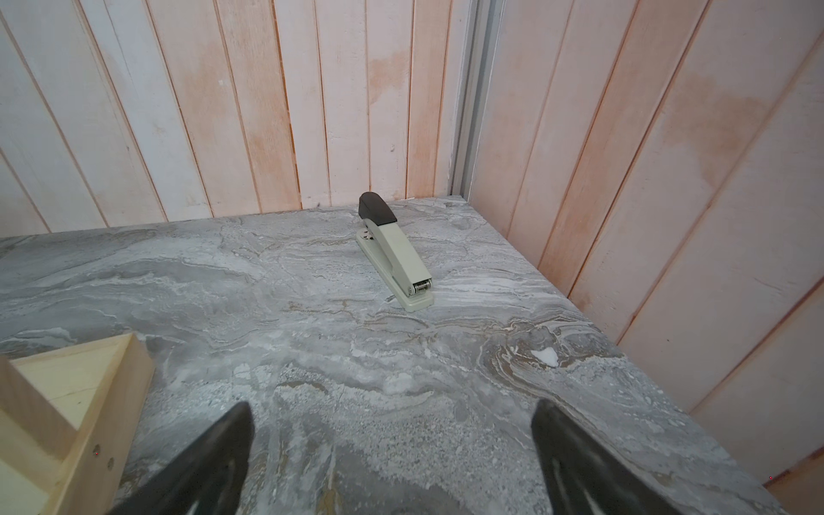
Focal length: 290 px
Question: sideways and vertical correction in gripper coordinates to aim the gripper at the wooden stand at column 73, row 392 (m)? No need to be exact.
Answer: 0.22 m left, 0.08 m down

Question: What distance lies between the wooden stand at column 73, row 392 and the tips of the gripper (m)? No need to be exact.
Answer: 0.25 m

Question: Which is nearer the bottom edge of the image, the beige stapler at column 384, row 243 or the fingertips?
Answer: the fingertips

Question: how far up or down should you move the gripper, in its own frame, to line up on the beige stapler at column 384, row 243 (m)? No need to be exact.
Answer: 0.04 m down

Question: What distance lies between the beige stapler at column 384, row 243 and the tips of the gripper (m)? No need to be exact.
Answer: 0.23 m

